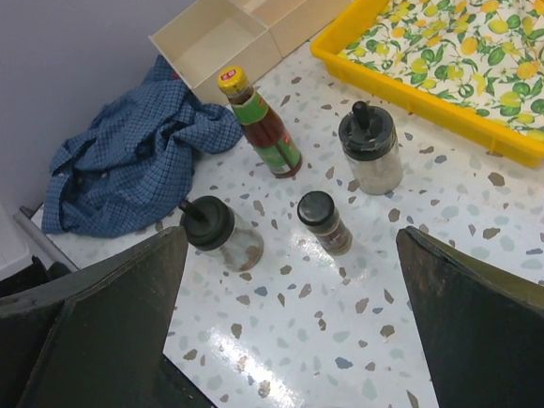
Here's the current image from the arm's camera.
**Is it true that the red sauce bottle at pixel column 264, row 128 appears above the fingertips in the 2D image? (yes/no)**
Yes

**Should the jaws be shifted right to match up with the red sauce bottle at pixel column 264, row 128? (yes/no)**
No

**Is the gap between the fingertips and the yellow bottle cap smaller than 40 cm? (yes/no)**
Yes

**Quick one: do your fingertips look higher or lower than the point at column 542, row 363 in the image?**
Higher

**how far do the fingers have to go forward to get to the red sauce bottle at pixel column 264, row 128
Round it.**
27 cm

